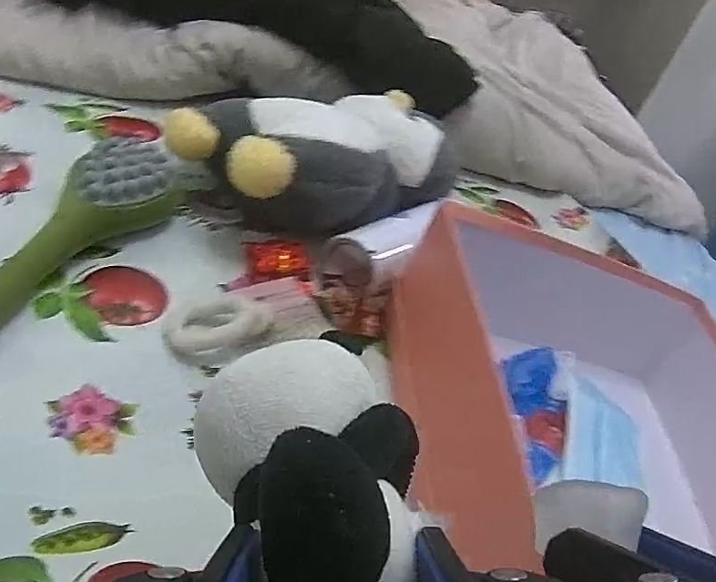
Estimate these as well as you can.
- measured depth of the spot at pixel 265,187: 55.2 cm
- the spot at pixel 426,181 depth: 70.5 cm
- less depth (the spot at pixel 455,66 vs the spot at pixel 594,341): the spot at pixel 594,341
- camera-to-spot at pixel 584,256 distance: 60.4 cm
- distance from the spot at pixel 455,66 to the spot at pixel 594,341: 37.6 cm
